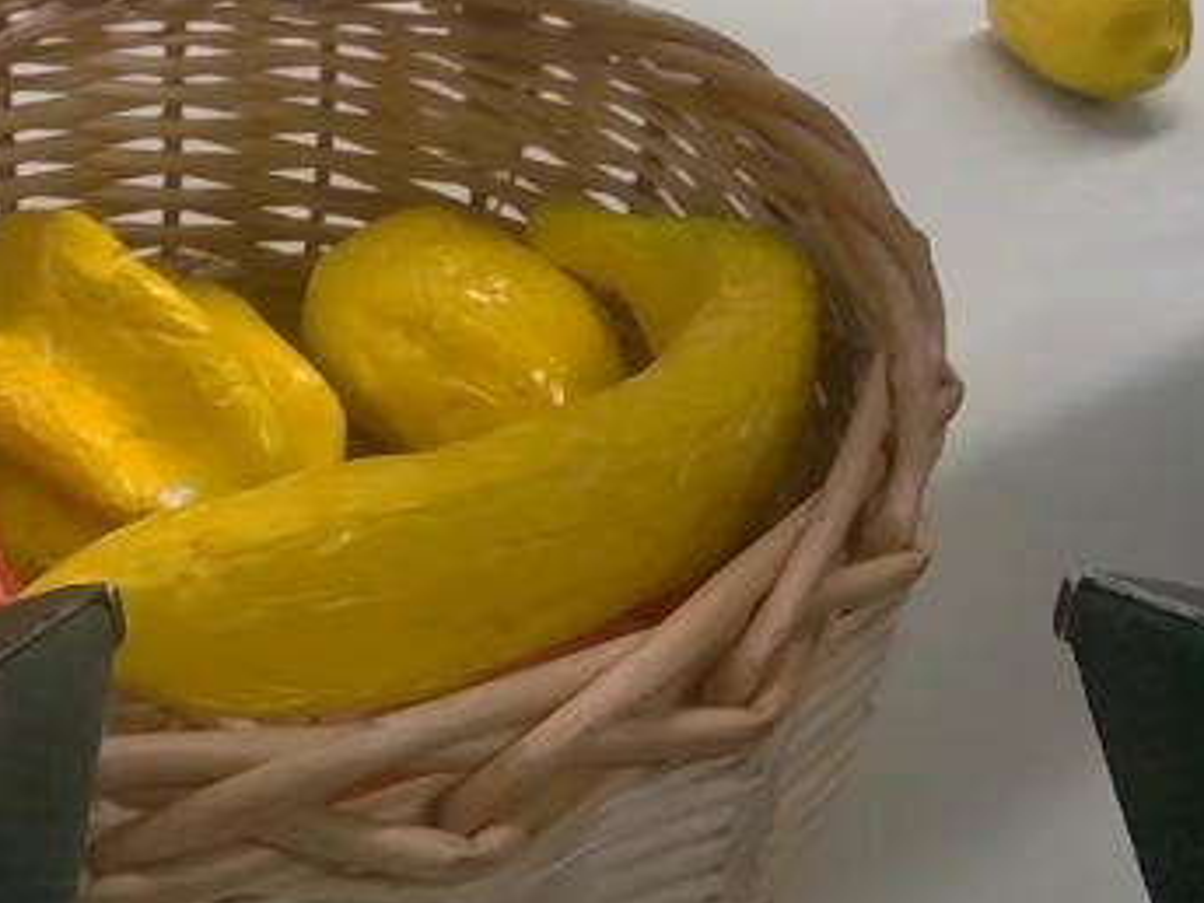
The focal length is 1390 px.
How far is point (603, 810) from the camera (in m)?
0.135
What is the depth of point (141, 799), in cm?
12.1
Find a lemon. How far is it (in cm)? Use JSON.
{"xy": [1093, 12], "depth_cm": 41.9}
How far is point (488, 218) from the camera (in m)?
0.280
